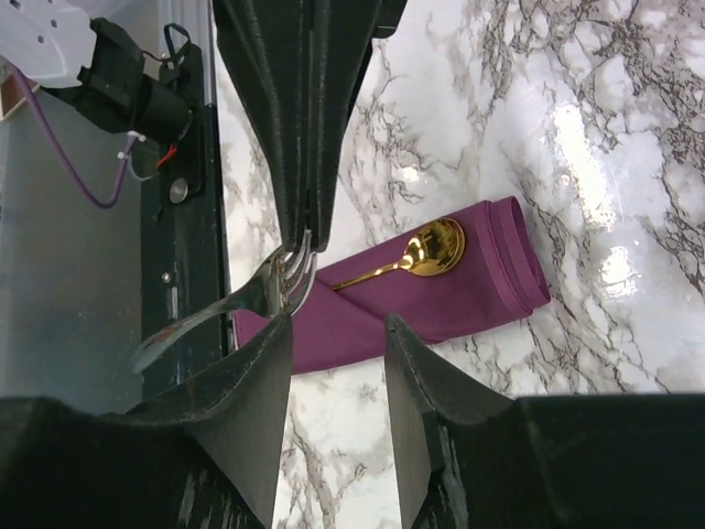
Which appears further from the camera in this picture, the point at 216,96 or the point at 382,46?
the point at 216,96

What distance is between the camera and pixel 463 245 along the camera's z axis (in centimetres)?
30.3

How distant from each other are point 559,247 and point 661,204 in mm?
65

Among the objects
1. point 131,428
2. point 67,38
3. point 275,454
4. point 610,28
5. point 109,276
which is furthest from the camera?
point 109,276

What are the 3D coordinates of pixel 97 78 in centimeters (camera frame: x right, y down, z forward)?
(-23.7, -17.3, 39.3)

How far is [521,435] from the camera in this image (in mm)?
35

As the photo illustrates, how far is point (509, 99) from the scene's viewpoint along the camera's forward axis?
1.077 ft

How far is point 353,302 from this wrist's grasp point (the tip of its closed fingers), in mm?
204

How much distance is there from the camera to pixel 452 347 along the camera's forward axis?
1.057 ft

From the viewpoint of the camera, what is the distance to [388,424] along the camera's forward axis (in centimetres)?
33.8

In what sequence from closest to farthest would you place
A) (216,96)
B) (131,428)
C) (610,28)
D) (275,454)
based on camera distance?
(131,428)
(275,454)
(610,28)
(216,96)

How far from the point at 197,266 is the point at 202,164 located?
4.58 inches

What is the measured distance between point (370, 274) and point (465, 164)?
0.375ft

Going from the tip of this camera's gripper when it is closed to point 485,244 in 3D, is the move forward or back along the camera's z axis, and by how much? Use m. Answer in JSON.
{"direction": "forward", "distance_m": 0.140}

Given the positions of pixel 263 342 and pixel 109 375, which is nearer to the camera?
pixel 263 342

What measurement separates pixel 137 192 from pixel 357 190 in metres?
0.326

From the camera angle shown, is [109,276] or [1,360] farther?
[1,360]

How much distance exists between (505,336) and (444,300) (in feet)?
0.161

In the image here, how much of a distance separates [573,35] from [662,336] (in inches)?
8.61

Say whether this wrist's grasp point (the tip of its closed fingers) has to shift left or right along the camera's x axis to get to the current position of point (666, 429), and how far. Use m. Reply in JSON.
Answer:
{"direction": "right", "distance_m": 0.030}

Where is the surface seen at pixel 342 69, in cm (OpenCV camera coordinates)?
(-0.3, -4.6, 10.0)

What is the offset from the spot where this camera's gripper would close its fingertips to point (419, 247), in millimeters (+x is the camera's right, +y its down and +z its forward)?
(53, -34, 169)

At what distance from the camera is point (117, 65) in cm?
40.9

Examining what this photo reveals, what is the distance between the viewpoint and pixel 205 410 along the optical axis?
0.235ft

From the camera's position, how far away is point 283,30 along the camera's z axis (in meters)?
0.094

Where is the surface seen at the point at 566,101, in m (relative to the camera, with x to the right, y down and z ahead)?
(0.151, -0.118, 0.307)

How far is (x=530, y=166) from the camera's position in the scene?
0.313 metres
